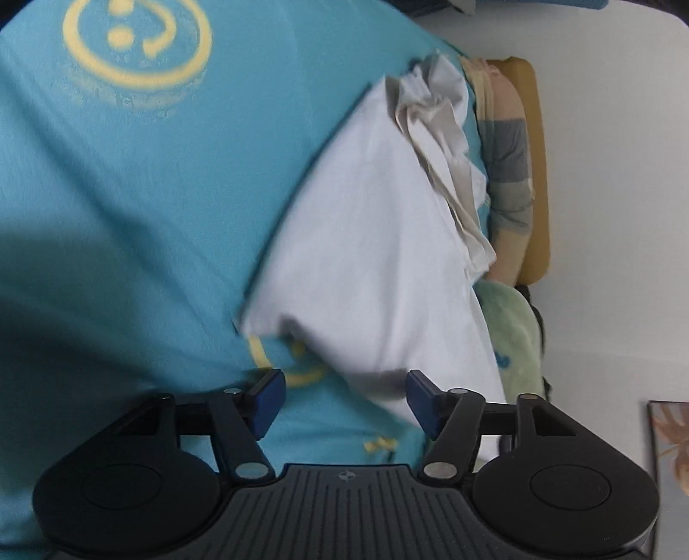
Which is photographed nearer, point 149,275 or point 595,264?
point 149,275

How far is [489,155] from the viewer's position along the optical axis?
2.118 feet

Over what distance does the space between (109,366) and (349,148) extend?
0.552 feet

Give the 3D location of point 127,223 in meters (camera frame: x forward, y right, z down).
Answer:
(0.093, -0.079, -0.028)

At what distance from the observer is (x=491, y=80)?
21.13 inches

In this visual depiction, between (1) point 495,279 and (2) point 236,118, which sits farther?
(1) point 495,279

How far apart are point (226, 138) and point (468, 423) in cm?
14.6

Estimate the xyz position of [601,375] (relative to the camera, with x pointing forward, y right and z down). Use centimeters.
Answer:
(99.8, 107.2, 31.4)

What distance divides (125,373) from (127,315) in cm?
2.2

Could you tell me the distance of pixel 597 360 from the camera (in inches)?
42.08

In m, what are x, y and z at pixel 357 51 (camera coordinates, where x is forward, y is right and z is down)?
(0.203, 0.009, -0.203)

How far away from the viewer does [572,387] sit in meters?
1.010

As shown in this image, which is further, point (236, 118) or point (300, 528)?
point (236, 118)

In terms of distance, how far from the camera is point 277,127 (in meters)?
0.148

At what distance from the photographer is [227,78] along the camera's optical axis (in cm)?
11.5

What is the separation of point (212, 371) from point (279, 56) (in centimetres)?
17.2

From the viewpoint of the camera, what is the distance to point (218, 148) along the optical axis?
0.399 ft

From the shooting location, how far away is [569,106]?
0.749m

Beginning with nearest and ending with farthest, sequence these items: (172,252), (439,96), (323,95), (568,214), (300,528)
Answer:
(300,528) < (172,252) < (323,95) < (439,96) < (568,214)

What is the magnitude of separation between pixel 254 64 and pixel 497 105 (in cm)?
66.6

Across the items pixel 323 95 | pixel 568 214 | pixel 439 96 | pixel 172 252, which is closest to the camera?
pixel 172 252

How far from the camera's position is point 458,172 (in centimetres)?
27.1

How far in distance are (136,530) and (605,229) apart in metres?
1.363
